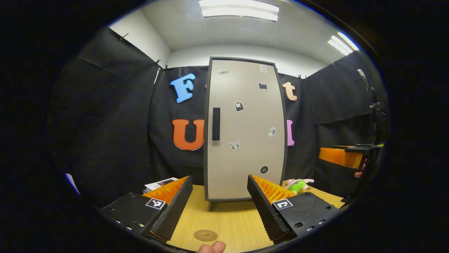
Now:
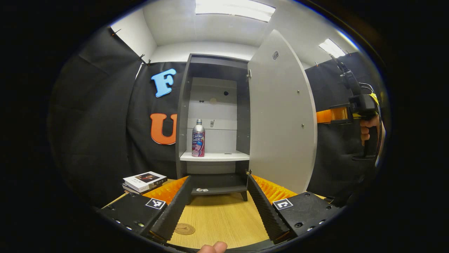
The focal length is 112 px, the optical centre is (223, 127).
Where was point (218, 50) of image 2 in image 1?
[234, 53]
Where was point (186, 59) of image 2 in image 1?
[205, 63]
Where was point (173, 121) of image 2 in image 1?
[196, 127]
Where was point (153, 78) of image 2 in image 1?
[172, 83]
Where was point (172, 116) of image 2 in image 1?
[194, 121]
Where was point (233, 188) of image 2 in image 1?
hidden
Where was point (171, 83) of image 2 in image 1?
[191, 88]
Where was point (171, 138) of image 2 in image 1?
[195, 144]
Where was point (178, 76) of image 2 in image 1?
[197, 81]
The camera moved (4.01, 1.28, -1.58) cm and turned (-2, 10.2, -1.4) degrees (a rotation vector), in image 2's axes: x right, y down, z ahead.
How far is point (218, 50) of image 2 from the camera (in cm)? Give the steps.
Match in image 1: (234, 53)
Lens distortion: too large to triangulate
Depth by eye ~ 149.0 cm
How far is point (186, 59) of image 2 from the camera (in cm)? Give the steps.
Match in image 1: (205, 63)
Lens distortion: too large to triangulate
Depth by eye ~ 139.9 cm
